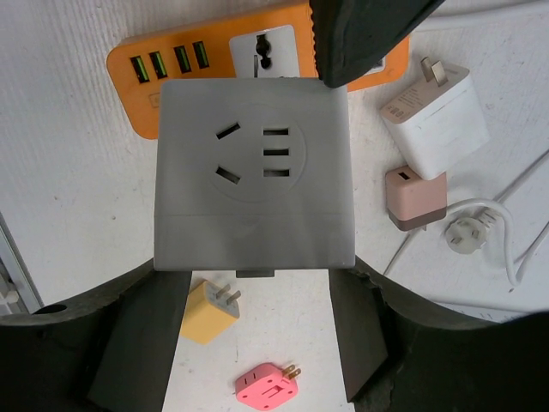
[request] Guess how far the spot at pixel (x=423, y=52) is from the lens. Use a full sentence.
[reply] The camera's distance to the spot at pixel (x=423, y=52) comes out to 8.6 inches.
[request] What distance is the spot at pixel (x=388, y=259) from the camera at? Use a full sentence.
[reply] The z-distance from the camera to the spot at pixel (x=388, y=259) is 12.7 inches.
[request] I want to know how far the spot at pixel (x=106, y=15) is from the camera. Use a full sentence.
[reply] Seen from the camera, the spot at pixel (x=106, y=15) lies at a depth of 6.9 inches.
[request] Say which is more distant from the camera: the spot at pixel (x=196, y=333) or the spot at pixel (x=521, y=257). Use a full sentence.
[reply] Of the two, the spot at pixel (x=196, y=333) and the spot at pixel (x=521, y=257), the farther is the spot at pixel (x=521, y=257).
[request] What depth does the camera see the spot at pixel (x=306, y=63) at? Use a full sentence.
[reply] From where the picture was taken, the spot at pixel (x=306, y=63) is about 7.1 inches away.
[request] Distance of the spot at pixel (x=133, y=60) from the lens? Use a full sentence.
[reply] The spot at pixel (x=133, y=60) has a depth from the camera of 6.4 inches.
